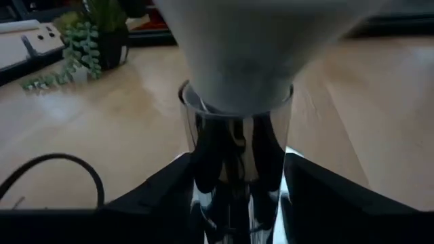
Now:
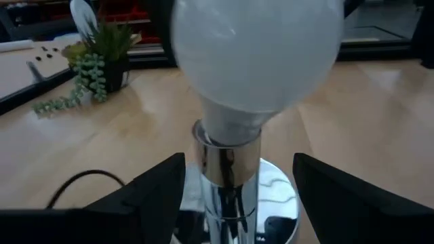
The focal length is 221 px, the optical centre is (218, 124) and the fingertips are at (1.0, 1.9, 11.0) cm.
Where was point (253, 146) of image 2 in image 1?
[276, 117]
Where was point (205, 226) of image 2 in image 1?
[205, 242]
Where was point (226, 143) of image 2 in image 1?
[230, 110]
